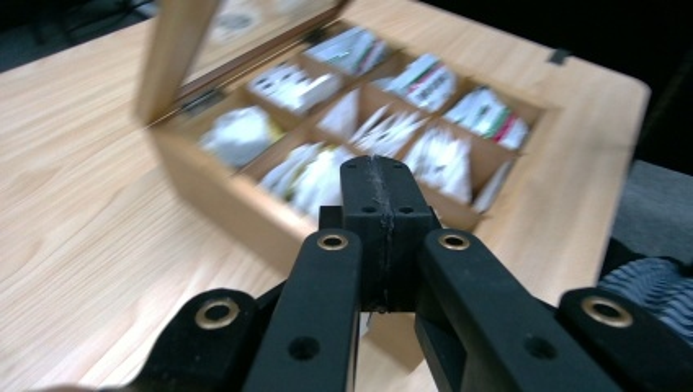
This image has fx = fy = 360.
Q: closest to cam between the box at [221, 196] and the spot at pixel [299, 110]? Answer in JSON.
A: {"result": "box at [221, 196]"}
Q: Is the spot at pixel [15, 221] located more distant from the camera compared to the spot at pixel [394, 361]? Answer in JSON.
A: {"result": true}
Q: What's the camera depth reading for the spot at pixel [43, 249]? (Unit: millimetres) Answer in JSON.
A: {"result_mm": 259}
Q: quick check: the spot at pixel [180, 286] or the spot at pixel [445, 53] closer to cam? Answer in JSON.
A: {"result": "spot at pixel [180, 286]"}
Q: How far is the spot at pixel [654, 280] from where the picture was taken? (Unit: millimetres) Answer in JSON.
A: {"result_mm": 296}
Q: The box at [221, 196] from the spot at pixel [299, 110], distance? (Unit: millimetres) Answer in JSON.
A: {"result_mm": 93}
